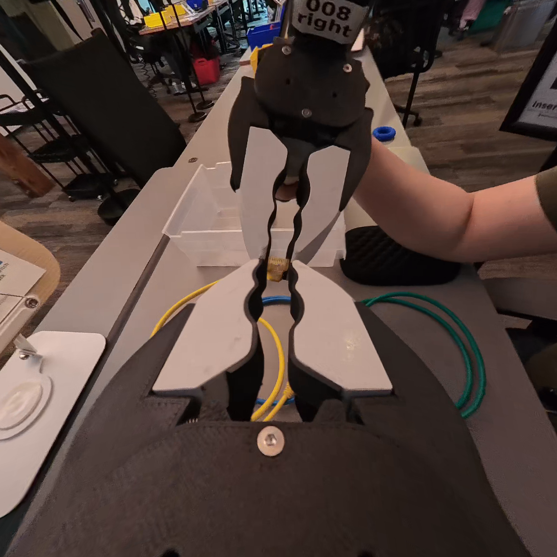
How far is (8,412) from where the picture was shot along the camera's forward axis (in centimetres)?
33.0

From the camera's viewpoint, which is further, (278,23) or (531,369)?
(278,23)

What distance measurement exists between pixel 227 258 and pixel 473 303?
1.299 ft

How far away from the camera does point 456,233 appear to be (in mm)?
335

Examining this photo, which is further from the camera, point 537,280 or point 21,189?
point 21,189

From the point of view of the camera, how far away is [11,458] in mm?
302

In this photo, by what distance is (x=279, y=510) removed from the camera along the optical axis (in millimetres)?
41

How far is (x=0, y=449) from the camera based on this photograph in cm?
30.9

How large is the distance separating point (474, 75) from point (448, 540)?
3890mm

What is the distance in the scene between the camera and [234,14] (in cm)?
465.6

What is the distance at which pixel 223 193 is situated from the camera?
1.755 ft

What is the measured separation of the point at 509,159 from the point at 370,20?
1.32m

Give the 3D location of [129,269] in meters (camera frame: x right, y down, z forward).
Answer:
(-0.311, -0.020, 0.487)

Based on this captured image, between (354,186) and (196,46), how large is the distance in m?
5.02

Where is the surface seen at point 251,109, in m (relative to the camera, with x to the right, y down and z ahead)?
(-0.017, -0.105, 0.146)

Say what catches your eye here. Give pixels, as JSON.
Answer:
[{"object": "blue cord", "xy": [276, 299]}, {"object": "clear bin", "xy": [204, 229]}, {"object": "yellow cord", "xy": [281, 362]}]

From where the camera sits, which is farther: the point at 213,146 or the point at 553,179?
the point at 213,146

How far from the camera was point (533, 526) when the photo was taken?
0.21 metres
